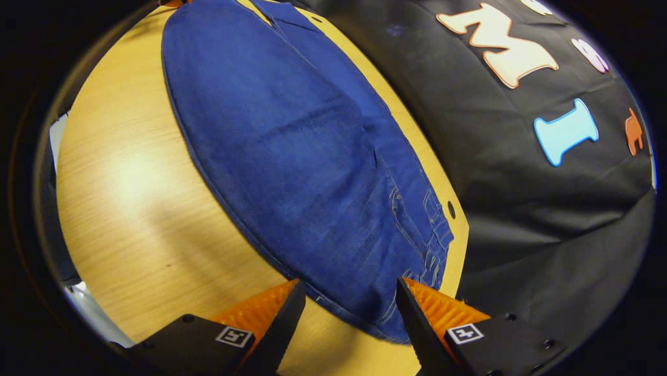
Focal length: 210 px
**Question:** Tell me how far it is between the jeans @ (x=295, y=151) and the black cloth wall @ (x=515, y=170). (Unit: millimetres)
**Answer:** Straight line: 647 millimetres.

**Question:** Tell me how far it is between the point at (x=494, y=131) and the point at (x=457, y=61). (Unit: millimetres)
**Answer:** Straight line: 259 millimetres.

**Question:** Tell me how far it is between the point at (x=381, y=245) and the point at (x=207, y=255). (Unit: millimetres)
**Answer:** Straight line: 175 millimetres.

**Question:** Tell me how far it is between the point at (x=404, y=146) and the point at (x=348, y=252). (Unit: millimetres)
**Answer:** Straight line: 304 millimetres.

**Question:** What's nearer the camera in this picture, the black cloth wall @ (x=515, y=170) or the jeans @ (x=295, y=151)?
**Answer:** Should be the jeans.

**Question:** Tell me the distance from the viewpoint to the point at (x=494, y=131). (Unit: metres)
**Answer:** It's about 0.440 metres away.

